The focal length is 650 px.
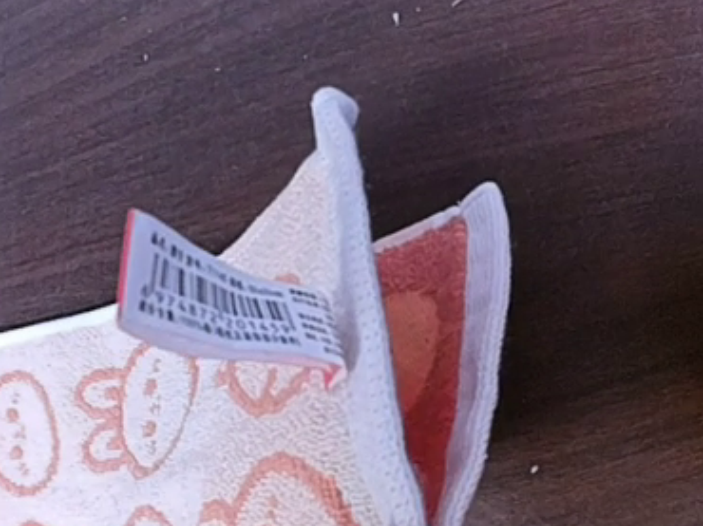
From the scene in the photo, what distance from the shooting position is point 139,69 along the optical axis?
0.823 ft

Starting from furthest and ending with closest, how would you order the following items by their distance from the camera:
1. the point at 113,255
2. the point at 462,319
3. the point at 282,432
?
the point at 113,255 > the point at 282,432 > the point at 462,319

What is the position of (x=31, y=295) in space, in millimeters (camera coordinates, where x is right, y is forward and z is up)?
(-132, 245, -15)

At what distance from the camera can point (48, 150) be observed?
257 millimetres

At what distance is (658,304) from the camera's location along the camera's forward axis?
179 millimetres

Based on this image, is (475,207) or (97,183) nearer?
(475,207)

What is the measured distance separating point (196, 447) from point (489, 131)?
0.14 meters

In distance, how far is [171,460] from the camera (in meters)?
0.21

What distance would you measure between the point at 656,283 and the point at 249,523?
149mm

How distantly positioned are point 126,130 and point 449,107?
0.424 feet

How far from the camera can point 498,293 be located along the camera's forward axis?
175 millimetres

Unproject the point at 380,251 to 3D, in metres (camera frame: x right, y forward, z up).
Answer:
(0.009, 0.201, 0.004)

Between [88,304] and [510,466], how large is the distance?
0.535 feet

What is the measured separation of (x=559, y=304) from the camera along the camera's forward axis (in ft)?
0.62

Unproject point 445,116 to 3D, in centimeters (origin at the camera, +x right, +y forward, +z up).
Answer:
(3.1, 21.0, 4.9)

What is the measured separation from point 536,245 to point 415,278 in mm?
39

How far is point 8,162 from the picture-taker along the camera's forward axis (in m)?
0.26

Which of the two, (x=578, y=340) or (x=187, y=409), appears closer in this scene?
(x=578, y=340)

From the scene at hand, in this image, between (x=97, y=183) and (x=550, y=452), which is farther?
(x=97, y=183)

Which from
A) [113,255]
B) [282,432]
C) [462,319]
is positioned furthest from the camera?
[113,255]

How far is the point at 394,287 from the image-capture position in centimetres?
19.3

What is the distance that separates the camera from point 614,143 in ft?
0.63

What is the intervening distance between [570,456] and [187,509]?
0.420 ft
